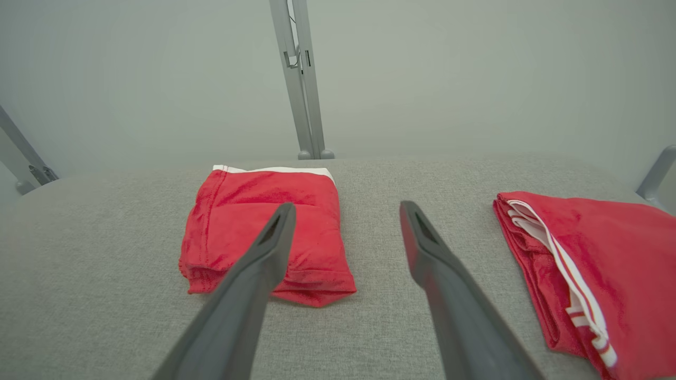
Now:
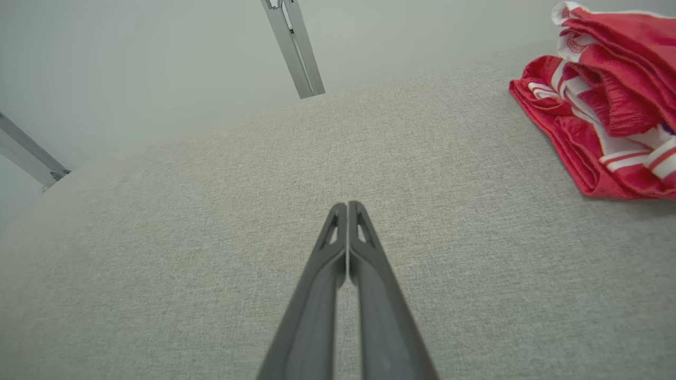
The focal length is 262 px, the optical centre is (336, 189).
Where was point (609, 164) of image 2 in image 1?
[573, 318]
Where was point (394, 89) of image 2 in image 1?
[389, 178]
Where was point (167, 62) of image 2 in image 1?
[178, 91]
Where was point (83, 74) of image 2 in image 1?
[91, 83]
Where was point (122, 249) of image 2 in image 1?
[86, 302]
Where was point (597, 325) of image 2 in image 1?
out of view
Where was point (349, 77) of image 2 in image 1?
[349, 138]
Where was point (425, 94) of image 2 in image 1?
[416, 191]
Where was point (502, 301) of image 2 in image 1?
out of view
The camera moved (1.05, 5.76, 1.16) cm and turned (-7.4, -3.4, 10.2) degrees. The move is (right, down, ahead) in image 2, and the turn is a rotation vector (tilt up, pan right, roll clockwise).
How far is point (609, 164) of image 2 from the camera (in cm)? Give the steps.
Match in image 1: (573, 318)
Lens distortion: too large to triangulate
Depth ~ 17.6 cm
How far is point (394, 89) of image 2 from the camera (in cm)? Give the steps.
Match in image 1: (389, 178)
Lens distortion: small
Without the rotation = (389, 178) rotated by (7.4, 3.4, -10.2) degrees = (400, 133)
Parallax in y = 133 - 89 = 44 px
Pixels from centre = 133 - 189 = -56 px
Depth = (focal length * move down - pixels from centre * move ahead) / parallax = (262 * 5.76 - (-56) * 1.16) / 44 = (1509.12 - (-64.96)) / 44 = 1574.08 / 44 = 35.8 cm
